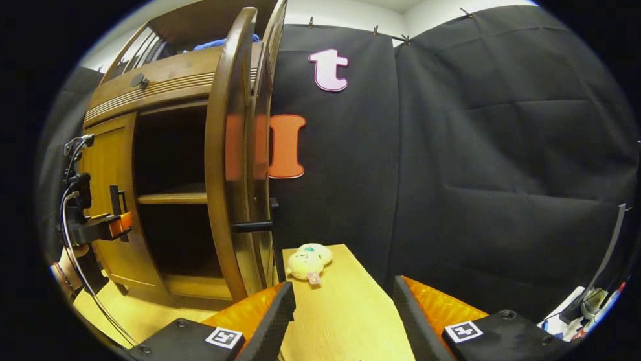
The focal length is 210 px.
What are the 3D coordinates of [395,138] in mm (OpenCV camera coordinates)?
(375, -246, 970)

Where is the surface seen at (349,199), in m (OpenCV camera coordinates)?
(0.142, 0.108, 1.003)

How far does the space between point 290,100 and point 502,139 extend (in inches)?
35.44

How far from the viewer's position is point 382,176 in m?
0.993

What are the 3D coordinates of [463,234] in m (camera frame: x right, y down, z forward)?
(0.569, 0.239, 0.650)

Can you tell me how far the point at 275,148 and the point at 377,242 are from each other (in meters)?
0.757

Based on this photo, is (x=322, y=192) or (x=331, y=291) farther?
(x=322, y=192)

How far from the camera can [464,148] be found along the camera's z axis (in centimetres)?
65.7

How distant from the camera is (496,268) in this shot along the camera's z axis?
1.612ft

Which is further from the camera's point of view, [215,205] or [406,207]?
[406,207]

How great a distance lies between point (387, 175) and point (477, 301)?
816 millimetres

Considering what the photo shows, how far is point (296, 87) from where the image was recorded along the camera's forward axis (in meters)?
0.882

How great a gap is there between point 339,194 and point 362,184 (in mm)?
127

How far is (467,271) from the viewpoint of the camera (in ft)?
1.983

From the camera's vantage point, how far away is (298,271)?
26.61 inches

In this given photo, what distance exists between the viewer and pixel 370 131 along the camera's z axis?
3.136 ft

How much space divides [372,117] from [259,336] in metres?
1.019

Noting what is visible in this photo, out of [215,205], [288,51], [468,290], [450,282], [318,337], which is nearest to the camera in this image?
[215,205]

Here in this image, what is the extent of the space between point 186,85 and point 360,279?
0.846m

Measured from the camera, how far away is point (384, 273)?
3.489 ft

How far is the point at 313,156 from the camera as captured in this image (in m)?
0.958

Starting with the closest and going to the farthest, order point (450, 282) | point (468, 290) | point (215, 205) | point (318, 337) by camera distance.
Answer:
point (215, 205), point (318, 337), point (468, 290), point (450, 282)

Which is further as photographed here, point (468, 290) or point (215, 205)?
point (468, 290)
